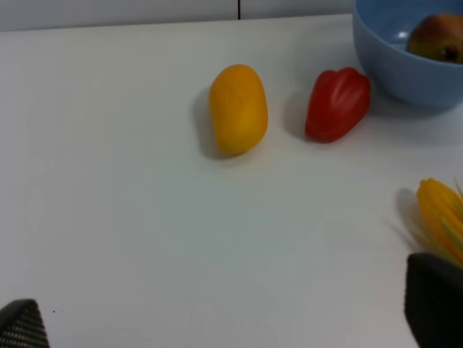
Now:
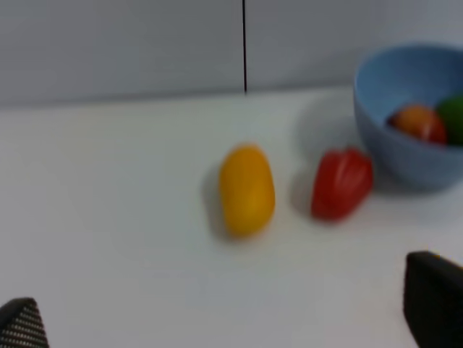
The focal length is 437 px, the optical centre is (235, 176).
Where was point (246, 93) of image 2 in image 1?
[239, 19]
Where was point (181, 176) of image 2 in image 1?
[171, 98]
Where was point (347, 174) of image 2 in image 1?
[344, 90]
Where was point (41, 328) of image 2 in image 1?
on the gripper
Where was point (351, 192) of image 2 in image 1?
[347, 108]
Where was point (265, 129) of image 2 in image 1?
[258, 54]
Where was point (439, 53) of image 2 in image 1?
out of view
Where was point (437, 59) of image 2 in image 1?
out of view
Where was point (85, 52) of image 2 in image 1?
out of view
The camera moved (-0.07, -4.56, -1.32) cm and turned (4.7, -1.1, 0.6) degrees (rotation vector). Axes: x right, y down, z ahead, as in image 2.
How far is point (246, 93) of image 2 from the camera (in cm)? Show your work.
In image 1: (239, 19)
Lens distortion: small
With the camera's turn undone = (239, 19) rotated by (-4.7, 1.1, -0.6) degrees = (246, 58)
Shift in y = 58 − 93 = -35 px
Pixels from centre = 58 − 176 = -118 px
Depth = (focal length × move down − pixels from centre × move ahead) / shift = (437 × (-4.56) − (-118) × (-1.32)) / (-35) = (-1992.72 − 155.76) / (-35) = -2148.48 / (-35) = 61.4 cm
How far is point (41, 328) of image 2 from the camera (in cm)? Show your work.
In image 1: it moves with the camera, so can't triangulate
Depth by eye ≈ 10.9 cm
